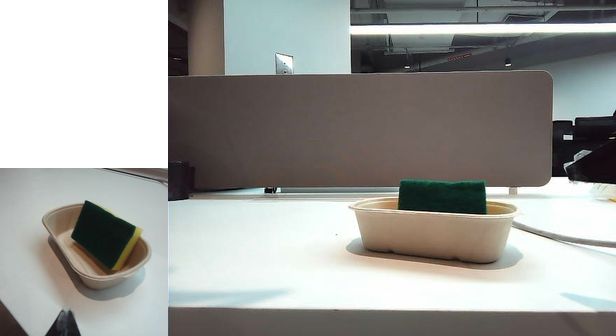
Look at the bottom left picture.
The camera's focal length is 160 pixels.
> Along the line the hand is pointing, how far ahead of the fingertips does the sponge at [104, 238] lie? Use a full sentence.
The gripper's remaining advance to be level with the sponge at [104, 238] is 153 millimetres.
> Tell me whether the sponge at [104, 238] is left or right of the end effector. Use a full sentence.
Compared with the jaws, the sponge at [104, 238] is off to the right.
